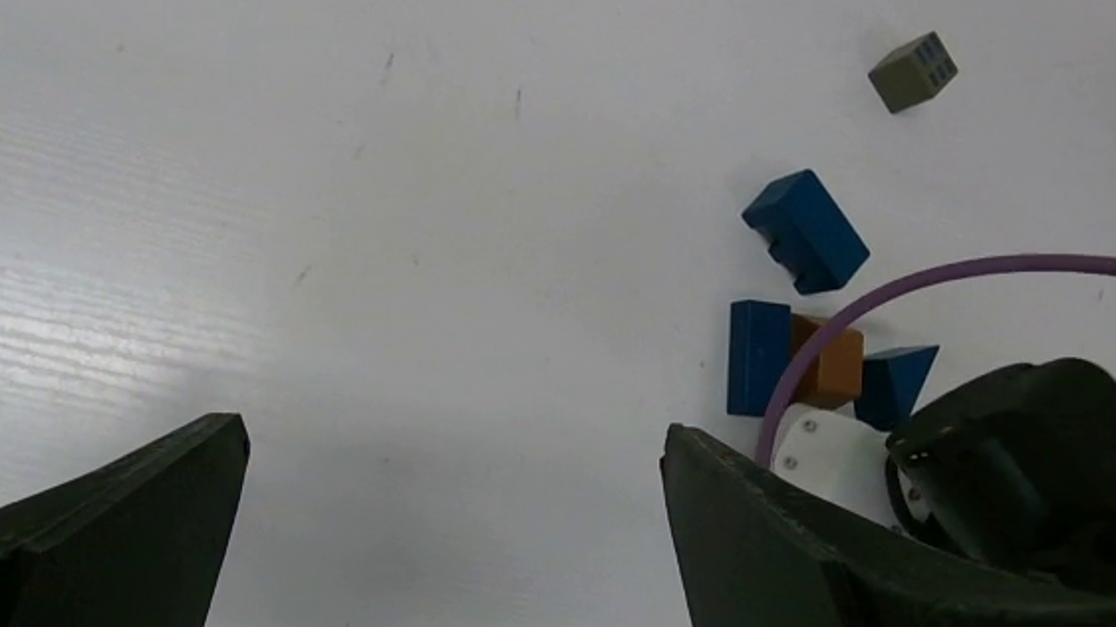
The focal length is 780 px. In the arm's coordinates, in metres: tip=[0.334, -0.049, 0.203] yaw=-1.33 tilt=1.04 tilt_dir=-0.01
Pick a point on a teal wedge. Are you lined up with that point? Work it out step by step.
Teal wedge: pixel (896, 383)
Where the gripper would land if it went straight down: (293, 434)
Gap right in the picture ≈ 0.310 m
Gap up in the picture ≈ 0.029 m
Picture right, in the arm's axes = (cos(yaw), sin(yaw)) = (cos(-1.33), sin(-1.33)) = (0.238, -0.971)
Picture up, in the arm's axes = (-sin(yaw), cos(yaw)) = (0.971, 0.238)
Move = gap right · picture right + gap up · picture up = 0.310 · (0.238, -0.971) + 0.029 · (0.971, 0.238) = (0.102, -0.294) m
Goal = tip + move = (0.334, -0.049) + (0.102, -0.294) = (0.436, -0.343) m
Distance to move = √(0.102² + (-0.294)²) = 0.311 m
Lined up (within 0.02 m)? 0.311 ≥ 0.02, so no
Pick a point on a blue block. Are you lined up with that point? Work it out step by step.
Blue block: pixel (759, 358)
Where the gripper would land if it went straight down: (293, 434)
Gap right in the picture ≈ 0.229 m
Gap up in the picture ≈ 0.040 m
Picture right, in the arm's axes = (cos(yaw), sin(yaw)) = (cos(-1.33), sin(-1.33)) = (0.238, -0.971)
Picture up, in the arm's axes = (-sin(yaw), cos(yaw)) = (0.971, 0.238)
Move = gap right · picture right + gap up · picture up = 0.229 · (0.238, -0.971) + 0.040 · (0.971, 0.238) = (0.093, -0.213) m
Goal = tip + move = (0.334, -0.049) + (0.093, -0.213) = (0.427, -0.262) m
Distance to move = √(0.093² + (-0.213)²) = 0.232 m
Lined up (within 0.02 m)? 0.232 ≥ 0.02, so no
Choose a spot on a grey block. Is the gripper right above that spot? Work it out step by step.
Grey block: pixel (916, 72)
Where the gripper would land if it went straight down: (293, 434)
Gap right in the picture ≈ 0.331 m
Gap up in the picture ≈ 0.204 m
Picture right, in the arm's axes = (cos(yaw), sin(yaw)) = (cos(-1.33), sin(-1.33)) = (0.238, -0.971)
Picture up, in the arm's axes = (-sin(yaw), cos(yaw)) = (0.971, 0.238)
Move = gap right · picture right + gap up · picture up = 0.331 · (0.238, -0.971) + 0.204 · (0.971, 0.238) = (0.277, -0.273) m
Goal = tip + move = (0.334, -0.049) + (0.277, -0.273) = (0.611, -0.322) m
Distance to move = √(0.277² + (-0.273)²) = 0.389 m
Lined up (within 0.02 m)? 0.389 ≥ 0.02, so no
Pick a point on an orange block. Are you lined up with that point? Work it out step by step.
Orange block: pixel (833, 366)
Where the gripper would land if it went straight down: (293, 434)
Gap right in the picture ≈ 0.270 m
Gap up in the picture ≈ 0.037 m
Picture right, in the arm's axes = (cos(yaw), sin(yaw)) = (cos(-1.33), sin(-1.33)) = (0.238, -0.971)
Picture up, in the arm's axes = (-sin(yaw), cos(yaw)) = (0.971, 0.238)
Move = gap right · picture right + gap up · picture up = 0.270 · (0.238, -0.971) + 0.037 · (0.971, 0.238) = (0.100, -0.253) m
Goal = tip + move = (0.334, -0.049) + (0.100, -0.253) = (0.434, -0.302) m
Distance to move = √(0.100² + (-0.253)²) = 0.272 m
Lined up (within 0.02 m)? 0.272 ≥ 0.02, so no
